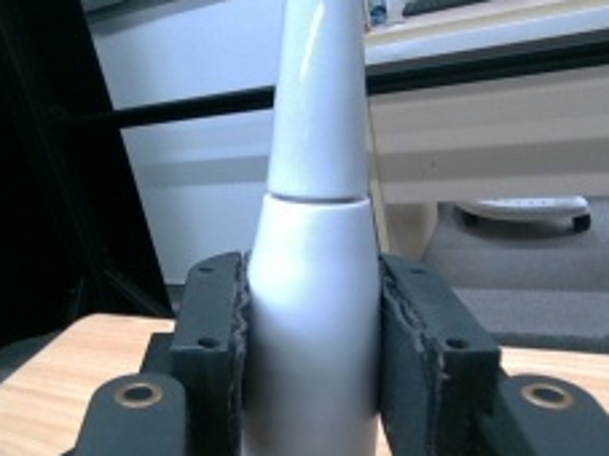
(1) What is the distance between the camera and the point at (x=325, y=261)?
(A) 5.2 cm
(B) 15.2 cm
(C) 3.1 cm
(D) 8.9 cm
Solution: D
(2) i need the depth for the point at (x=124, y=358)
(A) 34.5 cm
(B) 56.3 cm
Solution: B
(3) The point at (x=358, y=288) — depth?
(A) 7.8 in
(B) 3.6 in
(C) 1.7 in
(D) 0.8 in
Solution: B
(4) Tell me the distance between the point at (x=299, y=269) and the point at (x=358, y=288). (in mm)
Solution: 10 mm.
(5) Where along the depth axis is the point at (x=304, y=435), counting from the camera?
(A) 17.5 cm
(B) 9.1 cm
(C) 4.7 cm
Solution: B
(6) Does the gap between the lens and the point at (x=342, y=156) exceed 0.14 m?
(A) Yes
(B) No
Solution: B
